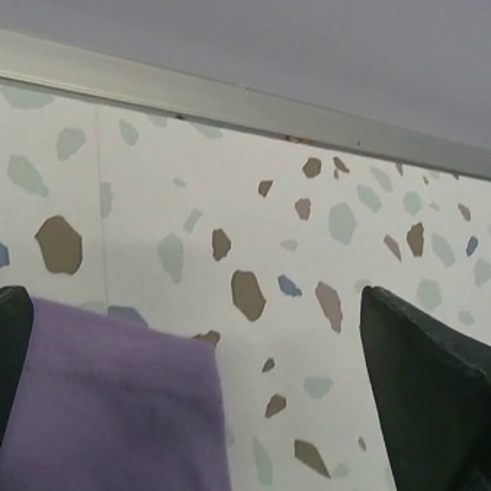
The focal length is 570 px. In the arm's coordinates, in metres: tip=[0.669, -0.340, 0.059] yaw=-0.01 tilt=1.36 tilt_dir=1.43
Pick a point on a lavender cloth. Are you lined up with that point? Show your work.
Lavender cloth: pixel (114, 461)
Spot straight below the gripper: (136, 332)
Offset right in the picture: about -0.003 m
Offset up in the picture: about -0.037 m
Picture right, in the arm's axes = (cos(yaw), sin(yaw)) = (cos(-0.01), sin(-0.01)) = (1.000, -0.010)
Picture up, in the arm's axes = (-sin(yaw), cos(yaw)) = (0.010, 1.000)
Move = offset right * picture right + offset up * picture up = -0.003 * (1.000, -0.010) + (-0.037) * (0.010, 1.000) = (-0.003, -0.037) m
New position = tip + move = (0.669, -0.340) + (-0.003, -0.037) = (0.666, -0.377) m
Length of the move = sqrt((-0.003)^2 + (-0.037)^2) = 0.037 m
Lined up (within 0.02 m)? 0.037 >= 0.02, so no
